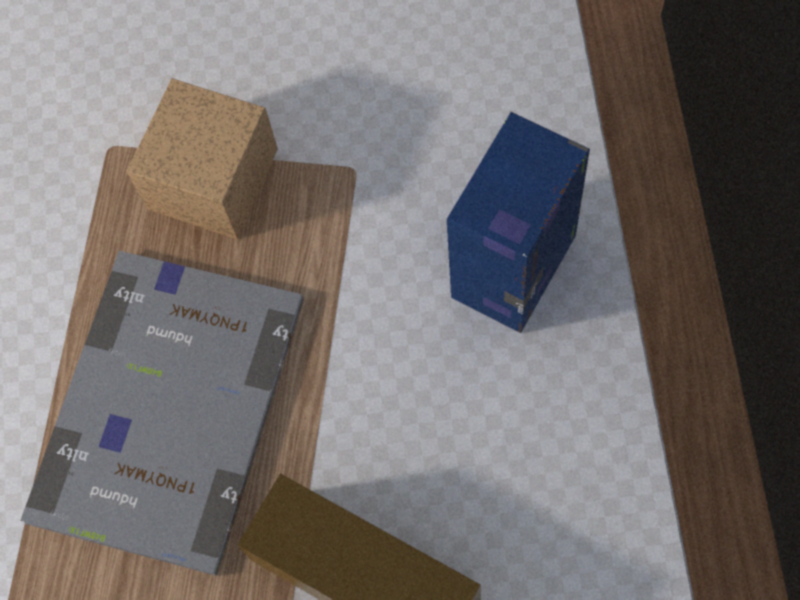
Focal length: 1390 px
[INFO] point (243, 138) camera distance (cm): 110.0
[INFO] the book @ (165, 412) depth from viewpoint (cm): 109.1
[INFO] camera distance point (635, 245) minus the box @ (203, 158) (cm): 101.8
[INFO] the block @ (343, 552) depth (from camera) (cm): 98.9
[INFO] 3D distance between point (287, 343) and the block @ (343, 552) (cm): 19.3
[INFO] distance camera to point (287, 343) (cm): 110.7
